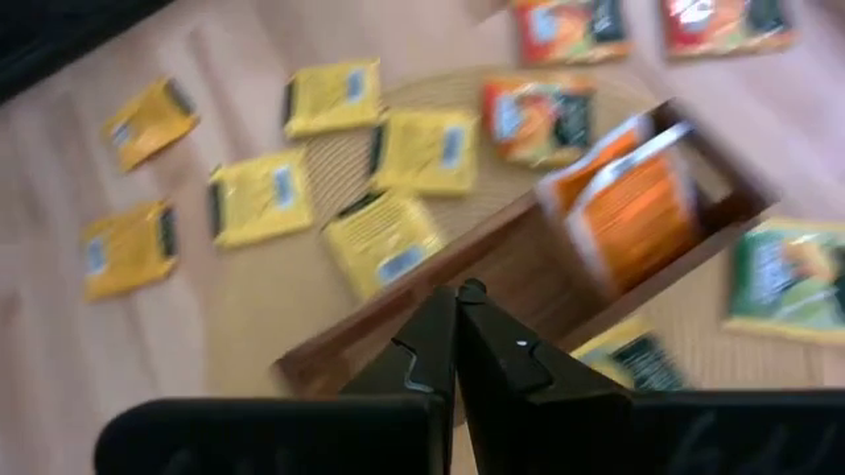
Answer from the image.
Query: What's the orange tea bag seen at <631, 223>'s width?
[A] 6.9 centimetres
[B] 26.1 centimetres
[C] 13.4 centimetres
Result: A
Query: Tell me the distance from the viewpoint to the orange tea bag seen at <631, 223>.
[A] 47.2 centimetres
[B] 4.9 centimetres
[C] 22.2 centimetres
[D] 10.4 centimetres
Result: C
